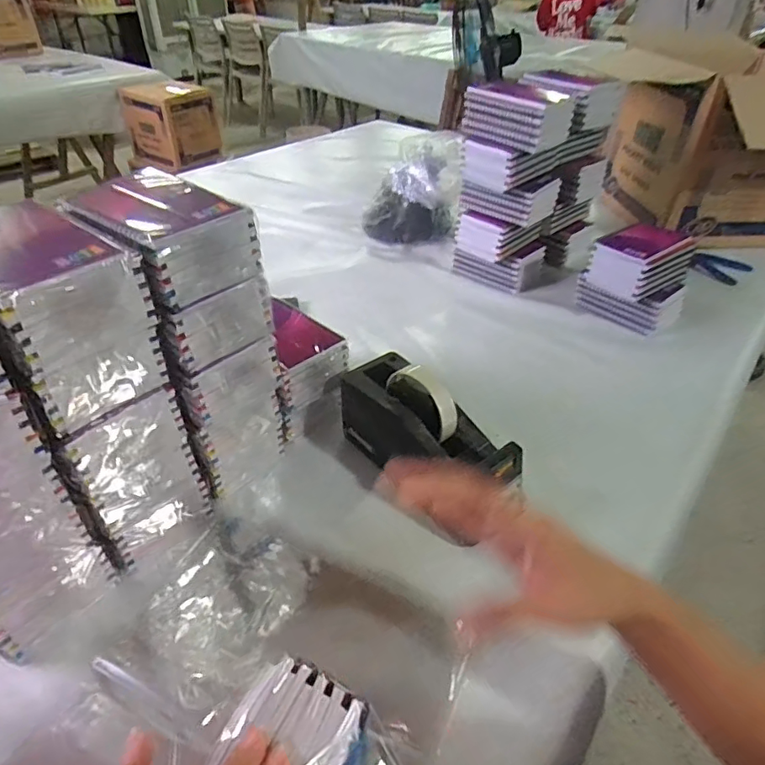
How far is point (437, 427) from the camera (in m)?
0.507
